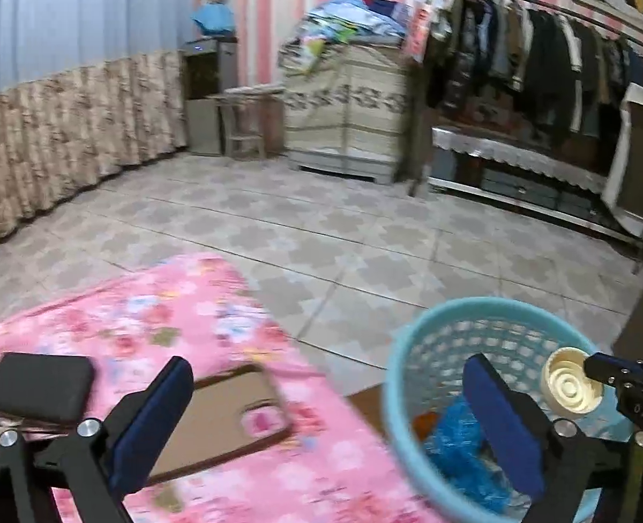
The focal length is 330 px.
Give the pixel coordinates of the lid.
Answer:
(569,389)

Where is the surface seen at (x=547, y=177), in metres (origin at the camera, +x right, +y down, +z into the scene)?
(1.352, -0.507, 1.605)

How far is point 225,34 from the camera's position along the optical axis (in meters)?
2.186

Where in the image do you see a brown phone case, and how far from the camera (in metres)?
(218, 418), 0.232 metres

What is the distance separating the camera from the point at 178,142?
2.664 metres

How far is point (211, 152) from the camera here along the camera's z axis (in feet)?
8.567

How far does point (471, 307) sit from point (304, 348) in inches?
26.03

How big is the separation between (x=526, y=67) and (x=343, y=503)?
6.271 feet

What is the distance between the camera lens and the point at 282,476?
0.197 m

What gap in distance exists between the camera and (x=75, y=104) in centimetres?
167.7

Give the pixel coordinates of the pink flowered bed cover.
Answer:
(273, 505)

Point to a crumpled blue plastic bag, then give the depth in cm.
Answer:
(460, 451), 29.9 cm

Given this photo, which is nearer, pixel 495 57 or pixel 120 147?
pixel 495 57

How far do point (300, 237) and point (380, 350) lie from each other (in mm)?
688

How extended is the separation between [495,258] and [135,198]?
2.071 meters

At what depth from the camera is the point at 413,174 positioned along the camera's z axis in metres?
2.115

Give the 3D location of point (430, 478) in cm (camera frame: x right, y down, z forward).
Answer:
(6.9, 13.7, 16.9)

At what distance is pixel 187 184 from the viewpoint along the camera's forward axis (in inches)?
80.15

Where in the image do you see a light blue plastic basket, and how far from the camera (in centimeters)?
(438, 323), 30.8 centimeters

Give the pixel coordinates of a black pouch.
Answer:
(38, 395)

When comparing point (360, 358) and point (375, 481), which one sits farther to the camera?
point (360, 358)

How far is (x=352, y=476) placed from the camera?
0.199 m

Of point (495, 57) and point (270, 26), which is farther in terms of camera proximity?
point (270, 26)
